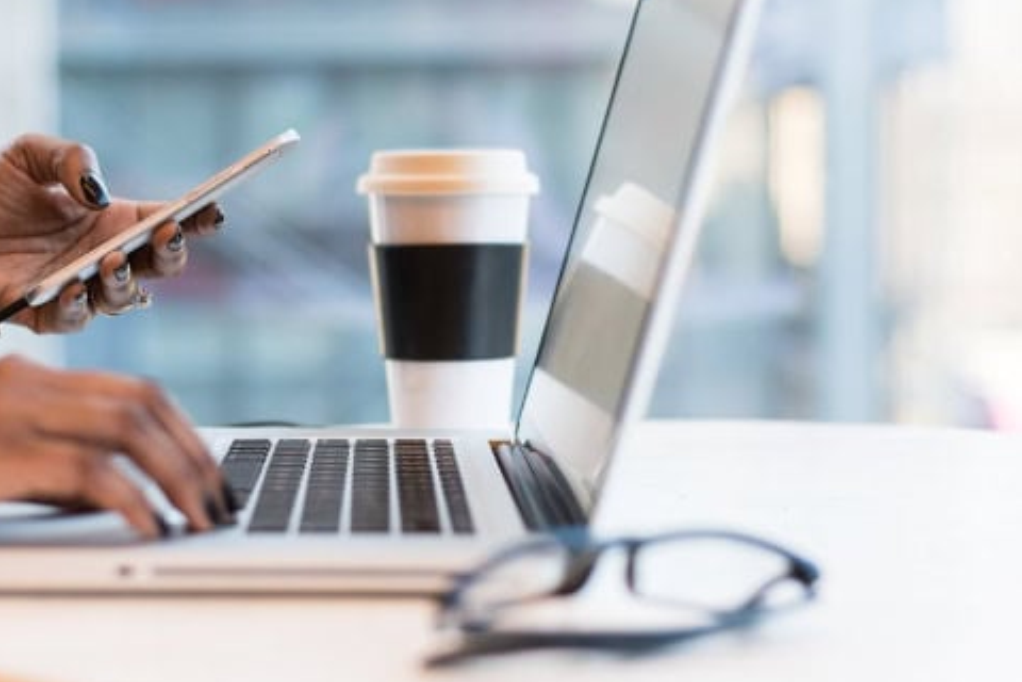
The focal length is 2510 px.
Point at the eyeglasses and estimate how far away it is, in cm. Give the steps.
Location: (629, 610)
Edges: (441, 610), (816, 572)
Size in the image = √((816 − 441)² + (610 − 572)²) = 377 px
True size ≈ 12.4 cm
Depth = focal length × true size / size in the image = 2510 × 12.4 / 377 = 82.6 cm
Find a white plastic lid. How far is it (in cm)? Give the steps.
Location: (448, 173)
Edges: (356, 182), (535, 175)
Size in the image = √((535 − 356)² + (182 − 175)²) = 179 px
True size ≈ 8.8 cm
Depth = focal length × true size / size in the image = 2510 × 8.8 / 179 = 123.4 cm
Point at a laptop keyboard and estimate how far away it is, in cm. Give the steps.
Location: (350, 486)
Edges: (226, 478), (465, 495)
Size in the image = √((465 − 226)² + (495 − 478)²) = 240 px
True size ≈ 9.0 cm
Depth = focal length × true size / size in the image = 2510 × 9.0 / 240 = 94.1 cm
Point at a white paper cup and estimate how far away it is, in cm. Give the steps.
Location: (448, 280)
Edges: (448, 150), (450, 427)
Size in the image = √((450 − 448)² + (427 − 150)²) = 277 px
True size ≈ 13.7 cm
Depth = focal length × true size / size in the image = 2510 × 13.7 / 277 = 124.1 cm
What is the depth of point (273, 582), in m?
0.828
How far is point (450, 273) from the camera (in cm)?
123.8
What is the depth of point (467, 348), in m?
1.244
